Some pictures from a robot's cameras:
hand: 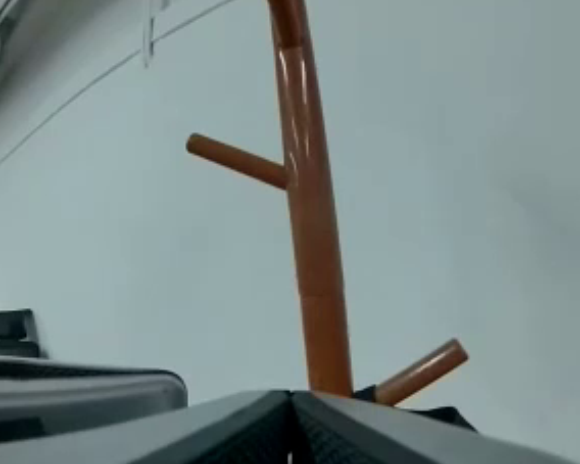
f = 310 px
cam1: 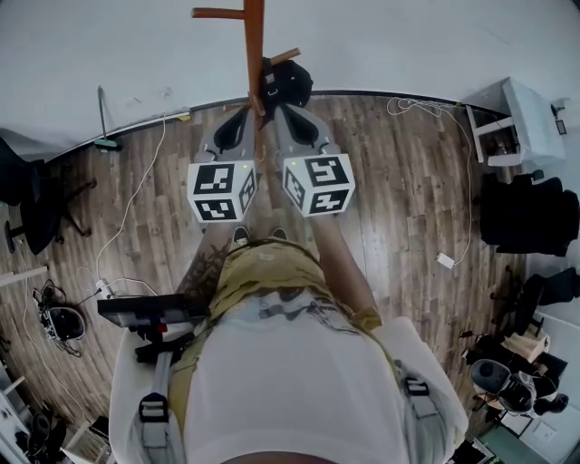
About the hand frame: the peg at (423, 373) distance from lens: 16 centimeters
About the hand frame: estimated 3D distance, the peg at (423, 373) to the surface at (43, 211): 162 centimeters
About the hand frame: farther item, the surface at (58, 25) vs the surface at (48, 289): the surface at (58, 25)
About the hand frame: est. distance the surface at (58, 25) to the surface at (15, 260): 143 centimeters
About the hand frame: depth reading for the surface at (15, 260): 134 centimeters
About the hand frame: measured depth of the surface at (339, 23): 71 centimeters
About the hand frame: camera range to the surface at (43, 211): 121 centimeters
